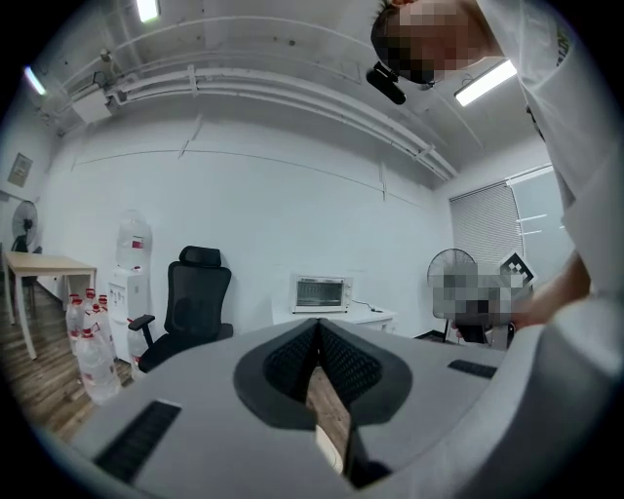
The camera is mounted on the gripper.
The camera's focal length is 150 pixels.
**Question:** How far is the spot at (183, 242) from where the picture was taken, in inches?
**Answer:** I'd estimate 40.3 inches.

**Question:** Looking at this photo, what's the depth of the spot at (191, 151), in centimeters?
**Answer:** Somewhere near 108.1 centimeters.

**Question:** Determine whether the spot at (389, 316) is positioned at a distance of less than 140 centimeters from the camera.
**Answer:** Yep

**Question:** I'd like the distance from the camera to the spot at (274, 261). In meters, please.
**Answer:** Maybe 1.257 meters.

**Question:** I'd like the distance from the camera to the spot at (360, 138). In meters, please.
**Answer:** Approximately 1.766 meters.

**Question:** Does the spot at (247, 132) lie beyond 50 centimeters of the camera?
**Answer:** Yep

